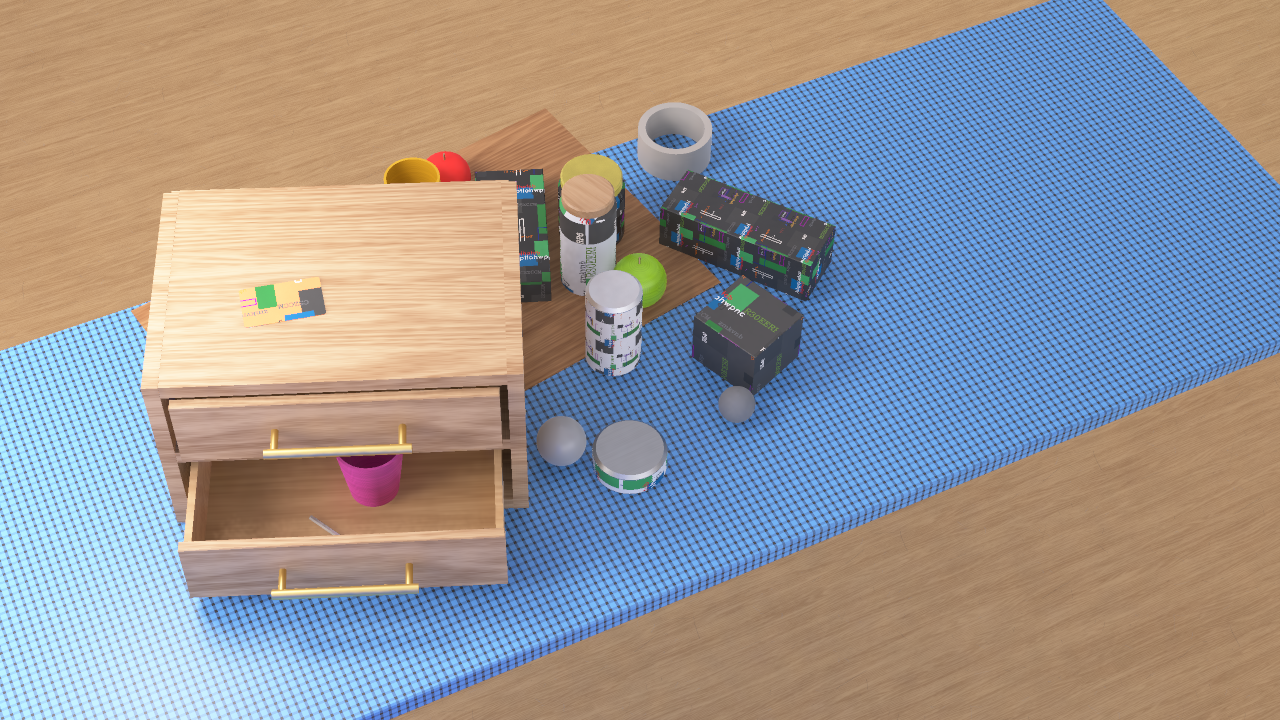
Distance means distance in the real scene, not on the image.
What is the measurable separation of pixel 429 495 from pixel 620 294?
0.32 meters

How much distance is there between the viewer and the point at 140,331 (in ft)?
7.89

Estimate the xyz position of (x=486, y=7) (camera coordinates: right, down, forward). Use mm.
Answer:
(-318, -731, 4164)

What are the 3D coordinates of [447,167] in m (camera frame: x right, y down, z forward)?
(-0.240, -0.240, 2.508)

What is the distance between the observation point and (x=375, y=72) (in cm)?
403.3

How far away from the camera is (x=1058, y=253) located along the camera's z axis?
251.6 cm

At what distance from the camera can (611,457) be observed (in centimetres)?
225.7

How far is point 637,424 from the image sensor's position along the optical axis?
228.8 cm

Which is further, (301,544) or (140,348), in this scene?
(140,348)

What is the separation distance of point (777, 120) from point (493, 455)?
2.199 ft

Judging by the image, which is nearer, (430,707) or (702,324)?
(702,324)

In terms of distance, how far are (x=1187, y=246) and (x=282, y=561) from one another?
1198 mm

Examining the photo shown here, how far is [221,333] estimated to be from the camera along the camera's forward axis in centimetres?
209.5

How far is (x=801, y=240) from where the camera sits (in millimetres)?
2429

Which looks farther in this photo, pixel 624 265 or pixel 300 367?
pixel 624 265

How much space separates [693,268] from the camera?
8.155 feet

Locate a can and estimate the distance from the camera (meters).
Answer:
[613, 322], 2.294 meters

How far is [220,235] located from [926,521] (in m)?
1.56
